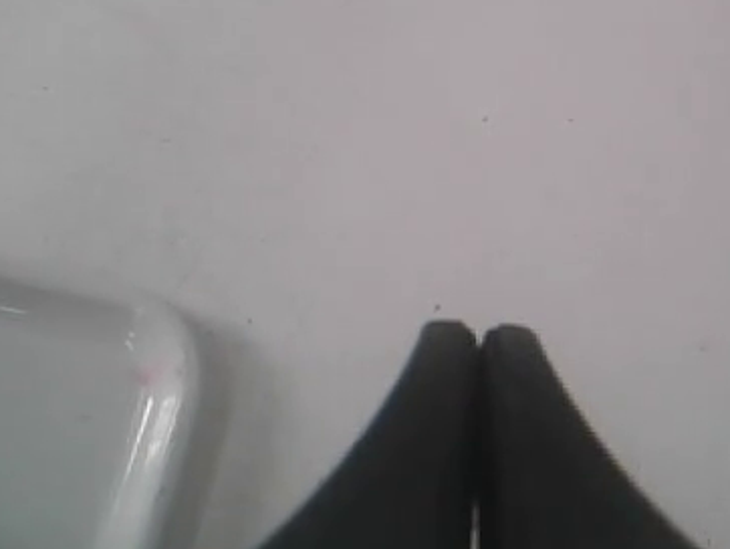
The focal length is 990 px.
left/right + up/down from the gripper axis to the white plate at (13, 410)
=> Left: 13.7 centimeters, down: 10.8 centimeters
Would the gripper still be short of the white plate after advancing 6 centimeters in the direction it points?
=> Yes
